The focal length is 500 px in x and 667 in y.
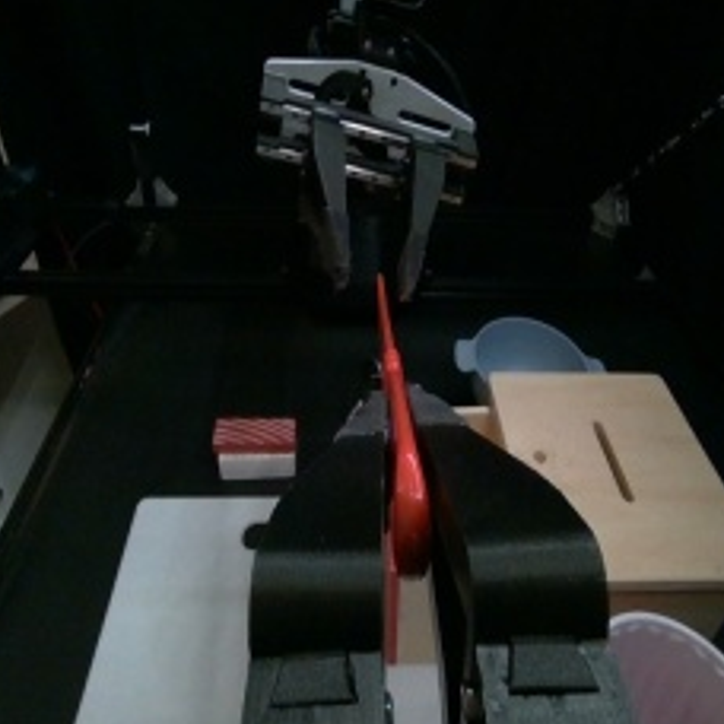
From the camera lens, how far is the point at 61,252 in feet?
2.823

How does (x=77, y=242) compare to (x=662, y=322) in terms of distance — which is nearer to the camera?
(x=662, y=322)

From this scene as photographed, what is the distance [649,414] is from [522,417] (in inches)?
4.24

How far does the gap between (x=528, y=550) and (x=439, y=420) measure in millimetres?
41

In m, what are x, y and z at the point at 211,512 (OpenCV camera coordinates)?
(-0.139, 0.104, 0.459)

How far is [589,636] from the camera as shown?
72 millimetres

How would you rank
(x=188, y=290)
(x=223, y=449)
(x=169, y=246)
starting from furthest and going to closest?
(x=169, y=246)
(x=188, y=290)
(x=223, y=449)

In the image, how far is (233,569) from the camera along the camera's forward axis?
425 millimetres

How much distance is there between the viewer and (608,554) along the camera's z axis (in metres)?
0.316

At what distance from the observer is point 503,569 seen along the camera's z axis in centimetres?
7.2

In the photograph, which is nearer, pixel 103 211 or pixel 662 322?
pixel 662 322

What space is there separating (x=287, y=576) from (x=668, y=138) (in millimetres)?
841

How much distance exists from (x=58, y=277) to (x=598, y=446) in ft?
2.192

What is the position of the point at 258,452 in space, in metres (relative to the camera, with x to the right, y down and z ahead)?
(-0.099, 0.065, 0.477)

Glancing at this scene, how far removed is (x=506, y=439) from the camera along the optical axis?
1.238 ft

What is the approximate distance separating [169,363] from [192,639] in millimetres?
271

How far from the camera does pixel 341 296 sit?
651 mm

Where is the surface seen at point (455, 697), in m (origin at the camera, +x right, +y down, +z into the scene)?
(0.019, 0.051, 0.101)

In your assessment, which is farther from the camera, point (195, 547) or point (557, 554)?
point (195, 547)

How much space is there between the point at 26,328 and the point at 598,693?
4.530 ft

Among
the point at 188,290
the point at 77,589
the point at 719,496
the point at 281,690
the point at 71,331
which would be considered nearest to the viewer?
the point at 281,690

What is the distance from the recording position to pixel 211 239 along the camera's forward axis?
77.0 cm

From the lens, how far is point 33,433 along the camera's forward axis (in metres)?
1.230
